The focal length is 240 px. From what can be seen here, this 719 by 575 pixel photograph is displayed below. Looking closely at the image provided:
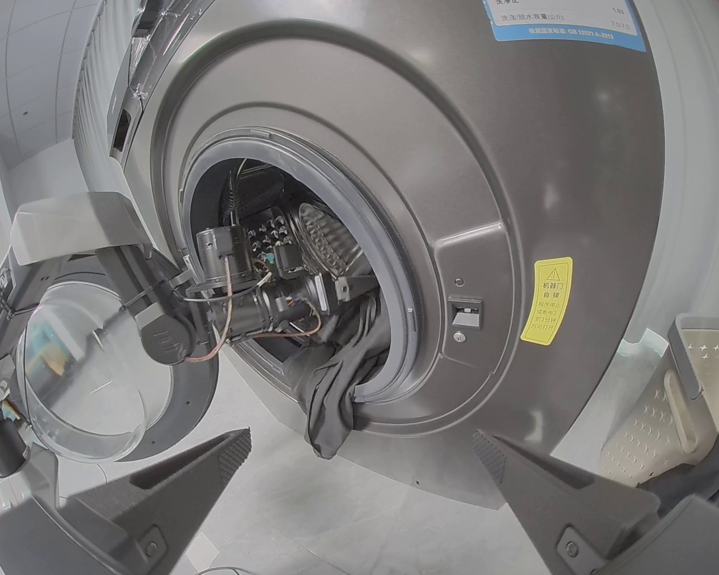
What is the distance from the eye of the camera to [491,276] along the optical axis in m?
0.122

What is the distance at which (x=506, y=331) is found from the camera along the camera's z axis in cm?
13.1

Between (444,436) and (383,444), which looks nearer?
(444,436)

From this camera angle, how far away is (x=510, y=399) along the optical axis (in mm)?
151

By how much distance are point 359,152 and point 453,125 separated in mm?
53

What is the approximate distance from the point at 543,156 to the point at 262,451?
0.726 metres

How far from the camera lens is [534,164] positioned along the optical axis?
0.081 m

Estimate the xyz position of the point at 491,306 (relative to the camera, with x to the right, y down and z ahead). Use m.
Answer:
(0.079, 0.010, 0.131)

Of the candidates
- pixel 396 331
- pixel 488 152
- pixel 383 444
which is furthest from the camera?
pixel 383 444

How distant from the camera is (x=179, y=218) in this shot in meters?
0.275

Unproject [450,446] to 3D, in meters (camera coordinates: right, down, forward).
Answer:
(0.104, 0.176, 0.223)

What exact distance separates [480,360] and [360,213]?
0.129m

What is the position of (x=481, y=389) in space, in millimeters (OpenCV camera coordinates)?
(97, 79, 165)

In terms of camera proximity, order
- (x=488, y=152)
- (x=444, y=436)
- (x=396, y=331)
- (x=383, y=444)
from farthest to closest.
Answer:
(x=383, y=444), (x=444, y=436), (x=396, y=331), (x=488, y=152)

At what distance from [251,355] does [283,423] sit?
0.984 ft

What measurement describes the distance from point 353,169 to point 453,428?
24.3cm

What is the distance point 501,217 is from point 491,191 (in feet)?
0.044

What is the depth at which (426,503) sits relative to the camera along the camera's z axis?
0.328 metres

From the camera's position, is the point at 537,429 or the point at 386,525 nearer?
the point at 537,429

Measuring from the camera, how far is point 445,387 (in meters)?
0.191

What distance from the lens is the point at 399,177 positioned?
4.84 inches

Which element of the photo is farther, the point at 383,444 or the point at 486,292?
the point at 383,444

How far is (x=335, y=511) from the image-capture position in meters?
0.353
